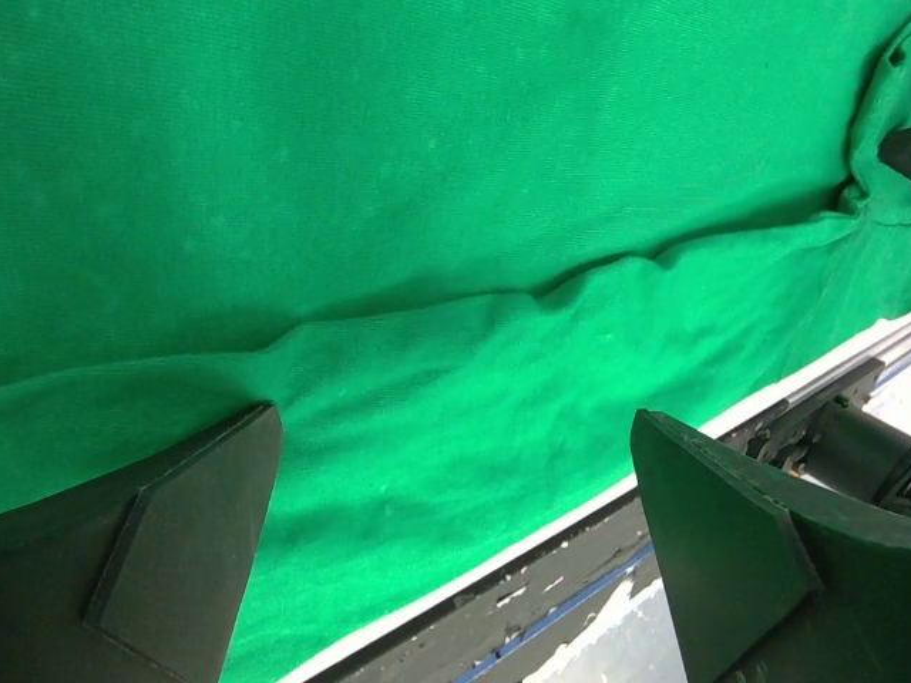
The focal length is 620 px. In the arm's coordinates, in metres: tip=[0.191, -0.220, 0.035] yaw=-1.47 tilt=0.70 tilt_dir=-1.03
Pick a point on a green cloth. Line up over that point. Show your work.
Green cloth: pixel (464, 224)
Spot straight below the gripper: (399, 374)
Gap right in the picture ≈ 0.025 m
Gap up in the picture ≈ 0.034 m
Picture right, in the arm's axes = (cos(yaw), sin(yaw)) = (cos(-1.47), sin(-1.47)) = (0.101, -0.995)
Picture up, in the arm's axes = (-sin(yaw), cos(yaw)) = (0.995, 0.101)
Move = gap right · picture right + gap up · picture up = 0.025 · (0.101, -0.995) + 0.034 · (0.995, 0.101) = (0.036, -0.021) m
New position = tip + move = (0.191, -0.220) + (0.036, -0.021) = (0.227, -0.241) m
Distance to move = √(0.036² + (-0.021)²) = 0.042 m
Lined up already (within 0.02 m)? 0.042 ≥ 0.02, so no
